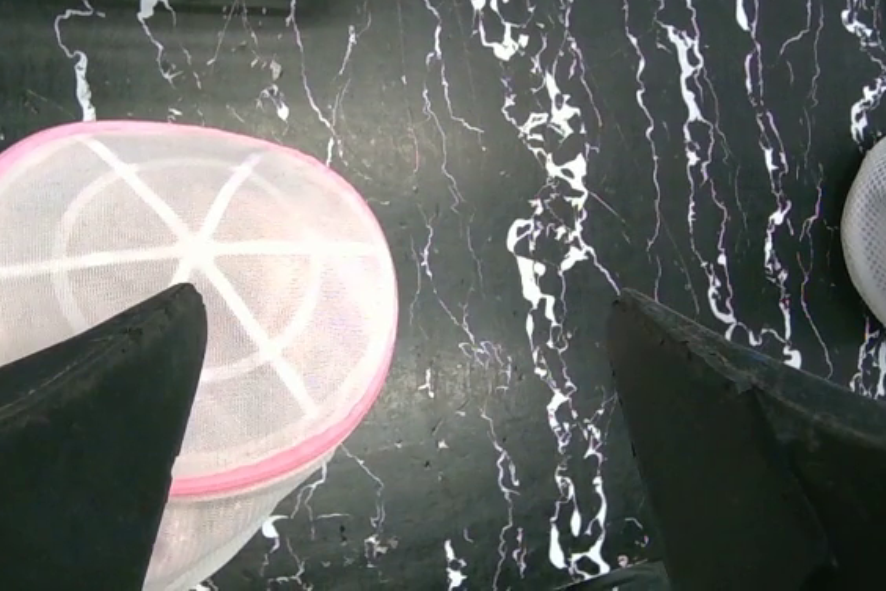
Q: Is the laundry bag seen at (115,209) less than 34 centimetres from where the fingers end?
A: Yep
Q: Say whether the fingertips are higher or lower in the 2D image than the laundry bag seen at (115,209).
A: Lower
